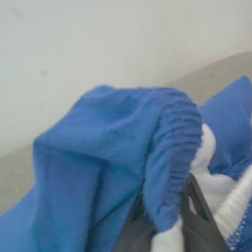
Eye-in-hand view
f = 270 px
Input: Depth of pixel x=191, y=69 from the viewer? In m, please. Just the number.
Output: 0.609
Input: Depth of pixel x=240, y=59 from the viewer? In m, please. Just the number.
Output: 0.598
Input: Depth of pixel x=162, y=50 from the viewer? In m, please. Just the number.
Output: 0.539
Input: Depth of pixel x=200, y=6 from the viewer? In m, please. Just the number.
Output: 0.539
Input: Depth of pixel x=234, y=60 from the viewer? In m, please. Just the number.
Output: 0.594
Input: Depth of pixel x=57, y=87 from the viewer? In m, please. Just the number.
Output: 0.461
